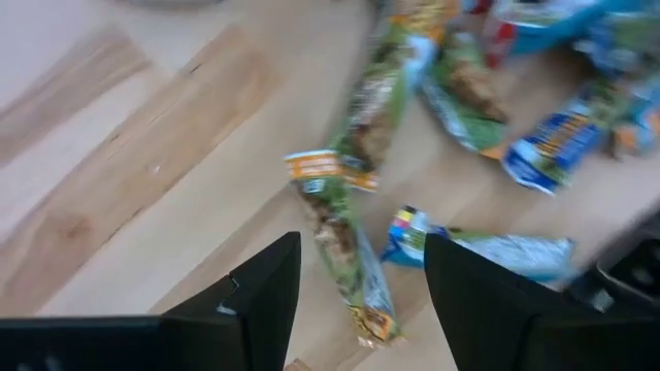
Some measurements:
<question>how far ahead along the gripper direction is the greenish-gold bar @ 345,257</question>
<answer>Approximately 0.066m</answer>
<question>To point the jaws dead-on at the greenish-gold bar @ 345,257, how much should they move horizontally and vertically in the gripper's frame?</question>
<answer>0.003m to the left, 0.045m down</answer>
